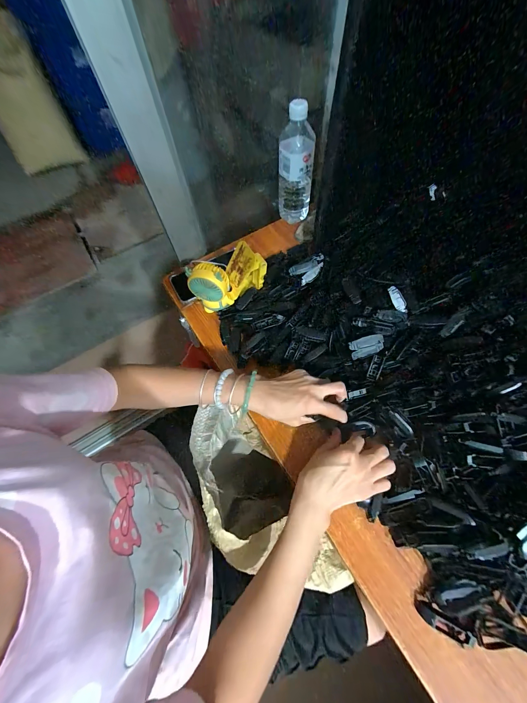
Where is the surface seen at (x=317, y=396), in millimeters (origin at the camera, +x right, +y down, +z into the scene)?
(71, 59, 343)

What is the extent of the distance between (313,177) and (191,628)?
0.787 meters

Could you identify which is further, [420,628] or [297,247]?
[297,247]

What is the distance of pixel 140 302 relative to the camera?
134.0 centimetres

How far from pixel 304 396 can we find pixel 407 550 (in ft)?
0.772

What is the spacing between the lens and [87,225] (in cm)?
151.1

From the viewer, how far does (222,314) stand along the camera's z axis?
0.489m

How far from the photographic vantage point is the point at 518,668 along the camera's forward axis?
0.918 feet

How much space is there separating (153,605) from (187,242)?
98.4 centimetres

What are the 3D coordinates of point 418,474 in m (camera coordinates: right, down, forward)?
(0.210, 0.166, 0.354)

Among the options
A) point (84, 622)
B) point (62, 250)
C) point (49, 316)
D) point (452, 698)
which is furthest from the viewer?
point (62, 250)

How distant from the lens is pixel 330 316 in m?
0.422

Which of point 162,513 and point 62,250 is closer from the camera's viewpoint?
point 162,513

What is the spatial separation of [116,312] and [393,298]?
133.8 centimetres

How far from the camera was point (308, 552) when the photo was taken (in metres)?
0.303

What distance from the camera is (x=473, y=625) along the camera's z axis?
289 mm

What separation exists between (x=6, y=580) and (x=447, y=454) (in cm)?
44.8

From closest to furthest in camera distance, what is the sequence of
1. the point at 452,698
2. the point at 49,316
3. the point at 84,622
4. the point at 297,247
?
1. the point at 84,622
2. the point at 452,698
3. the point at 297,247
4. the point at 49,316

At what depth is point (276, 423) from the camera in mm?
414

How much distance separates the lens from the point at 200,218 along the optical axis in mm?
888

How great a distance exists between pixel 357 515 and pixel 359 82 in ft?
2.035

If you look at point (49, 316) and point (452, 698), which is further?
point (49, 316)

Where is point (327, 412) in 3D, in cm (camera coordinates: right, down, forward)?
(8.5, 8.0, 34.5)
